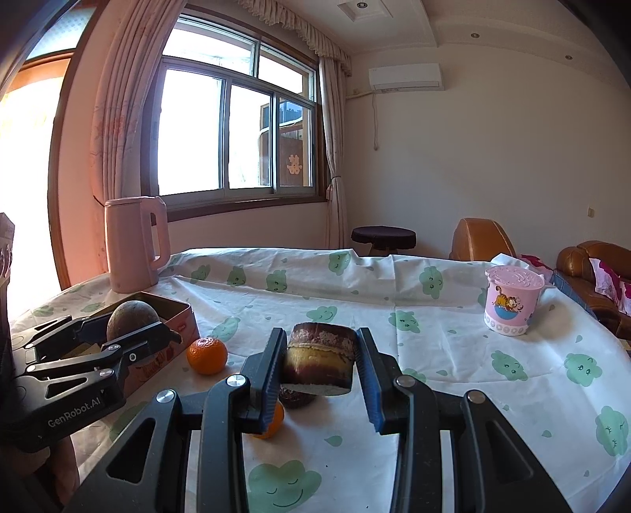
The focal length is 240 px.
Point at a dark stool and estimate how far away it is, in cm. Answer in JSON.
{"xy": [386, 239], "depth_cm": 198.1}
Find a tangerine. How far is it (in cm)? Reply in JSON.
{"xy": [207, 355], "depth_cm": 22.5}
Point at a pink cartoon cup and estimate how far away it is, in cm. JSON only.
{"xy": [516, 287], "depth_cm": 24.8}
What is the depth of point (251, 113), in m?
1.566
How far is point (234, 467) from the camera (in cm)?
4.2
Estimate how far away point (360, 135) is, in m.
2.328
